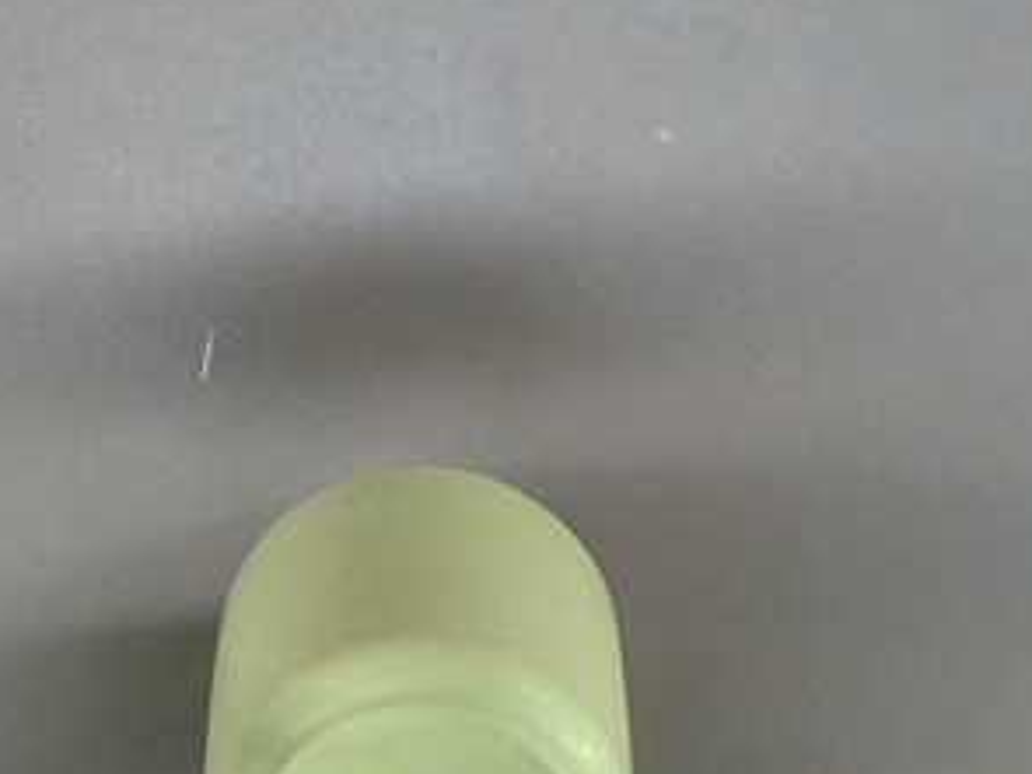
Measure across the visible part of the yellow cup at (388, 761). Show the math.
Real size ≈ 5.4 cm
Endpoints: (208, 761), (627, 761)
Size in the image = 627 - 208 = 419 px
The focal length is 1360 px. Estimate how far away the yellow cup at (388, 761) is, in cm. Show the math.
Depth = focal length · real size / size in the image = 1360 · 5.4 / 419 = 17.5 cm
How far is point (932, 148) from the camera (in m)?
0.246
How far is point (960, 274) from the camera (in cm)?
24.9
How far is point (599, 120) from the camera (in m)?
0.245
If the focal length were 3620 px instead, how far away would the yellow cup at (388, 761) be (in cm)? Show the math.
Depth = focal length · real size / size in the image = 3620 · 5.4 / 419 = 46.7 cm
